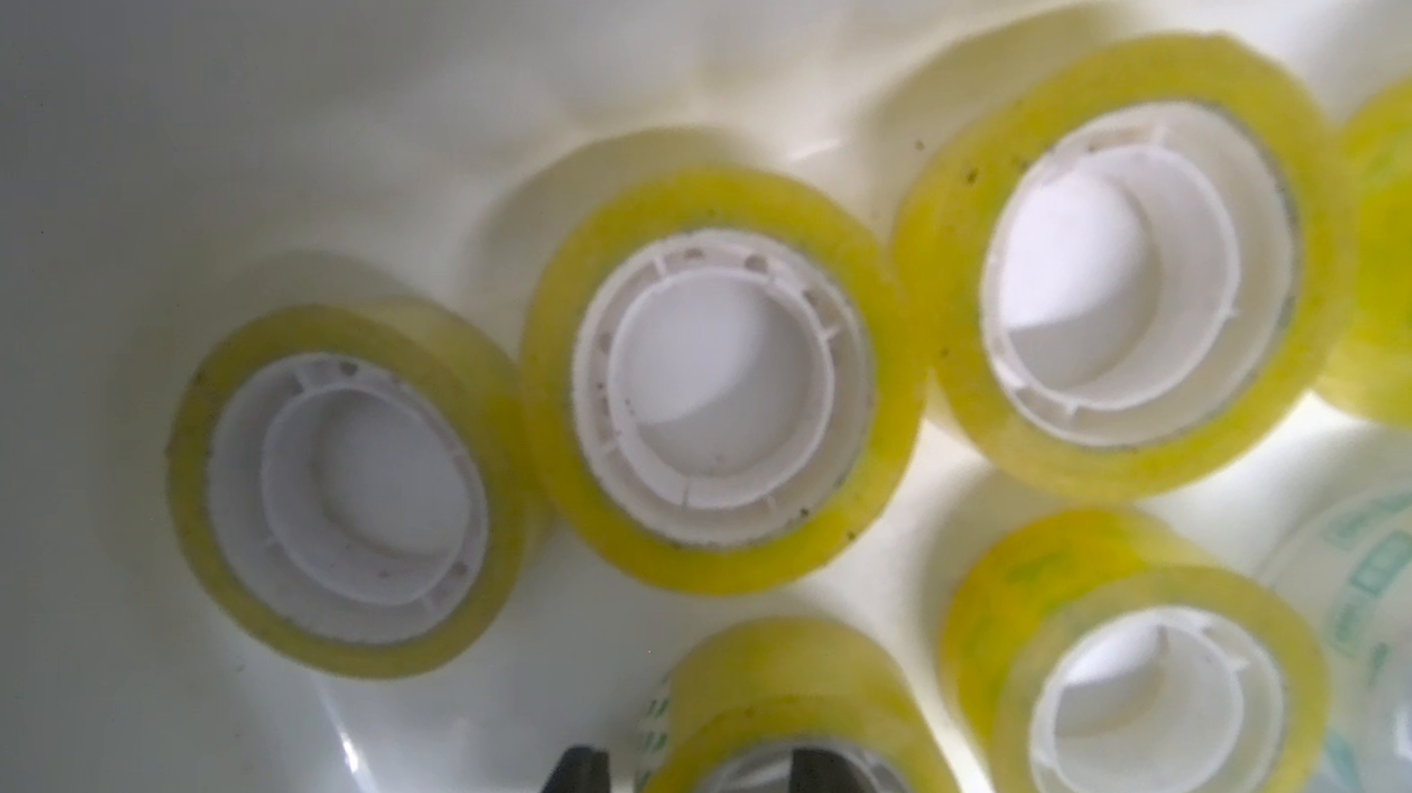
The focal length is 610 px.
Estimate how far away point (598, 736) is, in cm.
10.4
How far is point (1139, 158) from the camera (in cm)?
7.6
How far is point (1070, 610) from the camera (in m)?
0.082
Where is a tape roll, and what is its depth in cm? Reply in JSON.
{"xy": [358, 506], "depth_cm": 9.7}
